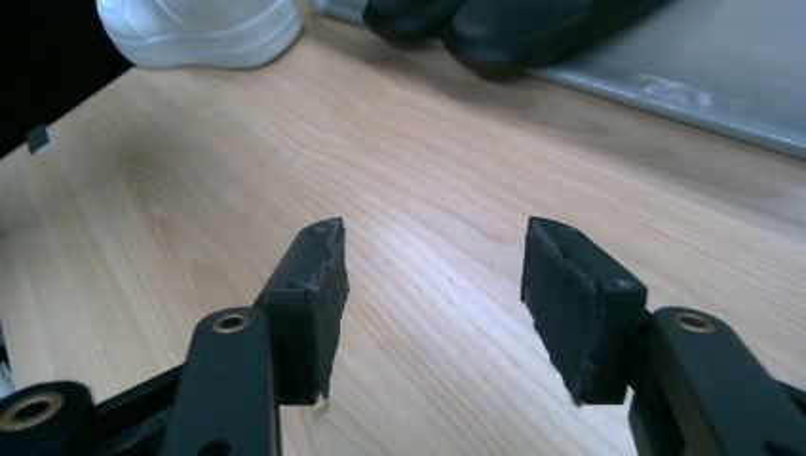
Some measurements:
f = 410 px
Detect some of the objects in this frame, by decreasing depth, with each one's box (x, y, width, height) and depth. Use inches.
1. white shoe: [97, 0, 205, 68]; 15.9 in
2. black shoe: [443, 0, 222, 74]; 10.0 in
3. gray metal tray: [310, 0, 496, 160]; 9.1 in

